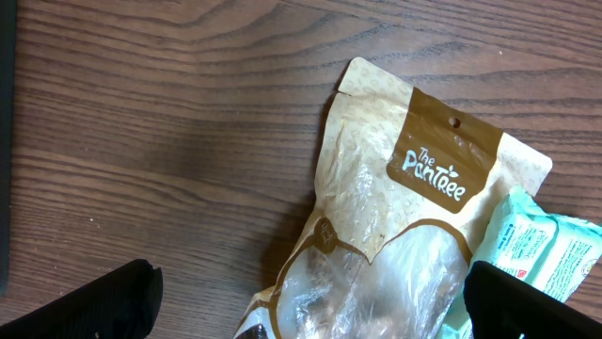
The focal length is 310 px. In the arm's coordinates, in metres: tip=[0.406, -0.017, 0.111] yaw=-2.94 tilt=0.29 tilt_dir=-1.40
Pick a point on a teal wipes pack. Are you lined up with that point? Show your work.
Teal wipes pack: at (540, 245)
Where the gripper would land: (299, 191)
Gap right in the picture ≈ 0.144 m
Gap up in the picture ≈ -0.023 m
Picture right, in the arm's axes = (cos(yaw), sin(yaw)) = (cos(-2.94), sin(-2.94)) = (-0.980, -0.200)
Picture up, in the arm's axes = (-sin(yaw), cos(yaw)) = (0.200, -0.980)
Move = gap right · picture right + gap up · picture up = 0.144 · (-0.980, -0.200) + (-0.023) · (0.200, -0.980) = (-0.146, -0.006) m
Target = tip + move = (0.406, -0.017) + (-0.146, -0.006) = (0.260, -0.023) m
Distance to move = √((-0.146)² + (-0.006)²) = 0.146 m
Lined up (within 0.02 m)? 0.146 ≥ 0.02, so no
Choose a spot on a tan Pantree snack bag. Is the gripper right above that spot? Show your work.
Tan Pantree snack bag: at (420, 168)
Where the gripper would land: (299, 191)
Gap right in the picture ≈ 0.073 m
Gap up in the picture ≈ 0.021 m
Picture right, in the arm's axes = (cos(yaw), sin(yaw)) = (cos(-2.94), sin(-2.94)) = (-0.980, -0.200)
Picture up, in the arm's axes = (-sin(yaw), cos(yaw)) = (0.200, -0.980)
Move = gap right · picture right + gap up · picture up = 0.073 · (-0.980, -0.200) + 0.021 · (0.200, -0.980) = (-0.067, -0.035) m
Target = tip + move = (0.406, -0.017) + (-0.067, -0.035) = (0.339, -0.052) m
Distance to move = √((-0.067)² + (-0.035)²) = 0.076 m
Lined up (within 0.02 m)? 0.076 ≥ 0.02, so no
